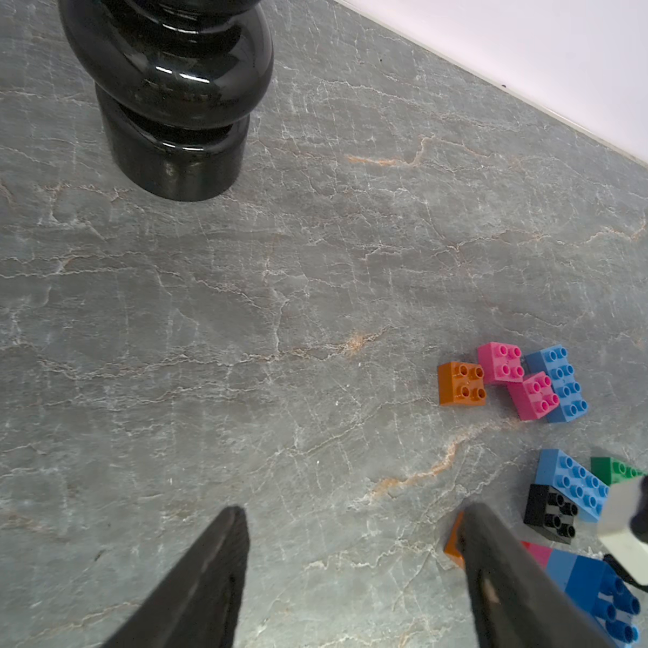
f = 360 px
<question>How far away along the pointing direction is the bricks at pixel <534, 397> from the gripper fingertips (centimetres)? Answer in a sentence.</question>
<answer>The approach depth from the fingertips to the bricks at pixel <534, 397> is about 19.7 cm.</answer>
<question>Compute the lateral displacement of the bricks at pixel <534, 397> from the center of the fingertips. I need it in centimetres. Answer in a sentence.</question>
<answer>To be in line with the bricks at pixel <534, 397>, the fingertips should slide 16.5 cm right.</answer>
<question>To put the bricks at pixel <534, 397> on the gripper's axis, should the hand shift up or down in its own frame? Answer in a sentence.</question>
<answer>In the end effector's frame, pointing straight at the bricks at pixel <534, 397> requires the gripper to move down.</answer>
